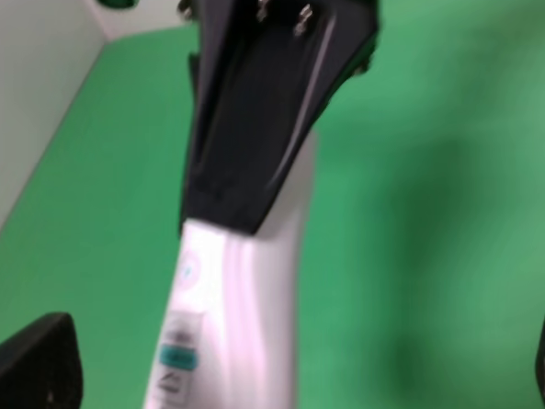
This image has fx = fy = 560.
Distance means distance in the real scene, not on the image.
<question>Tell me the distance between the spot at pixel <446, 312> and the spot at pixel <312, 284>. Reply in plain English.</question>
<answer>approx 83 mm</answer>
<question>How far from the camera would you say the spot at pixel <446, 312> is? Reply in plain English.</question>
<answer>Depth: 325 mm.</answer>
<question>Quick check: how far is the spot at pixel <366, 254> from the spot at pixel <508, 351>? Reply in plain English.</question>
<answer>100 mm or so.</answer>
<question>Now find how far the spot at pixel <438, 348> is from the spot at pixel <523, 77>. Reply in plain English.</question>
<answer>It's about 228 mm.</answer>
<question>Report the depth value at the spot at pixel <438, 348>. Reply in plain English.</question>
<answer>Its depth is about 314 mm.</answer>
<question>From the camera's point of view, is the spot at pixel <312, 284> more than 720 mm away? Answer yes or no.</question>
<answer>no</answer>
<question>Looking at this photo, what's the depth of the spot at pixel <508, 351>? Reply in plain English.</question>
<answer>I'd say 303 mm.</answer>
